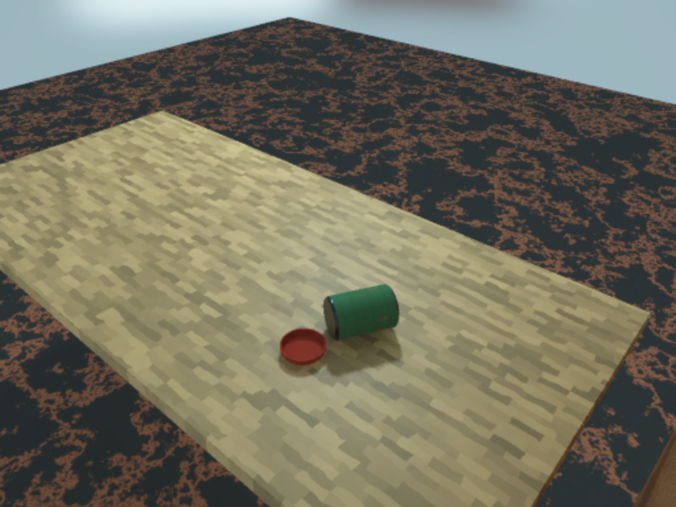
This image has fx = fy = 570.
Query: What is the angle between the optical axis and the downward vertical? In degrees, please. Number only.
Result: 55
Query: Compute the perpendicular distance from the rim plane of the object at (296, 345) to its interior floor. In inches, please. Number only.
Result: 0.5
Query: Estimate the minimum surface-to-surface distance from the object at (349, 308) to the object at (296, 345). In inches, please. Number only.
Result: 0.5
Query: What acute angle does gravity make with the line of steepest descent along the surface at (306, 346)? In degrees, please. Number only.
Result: 90
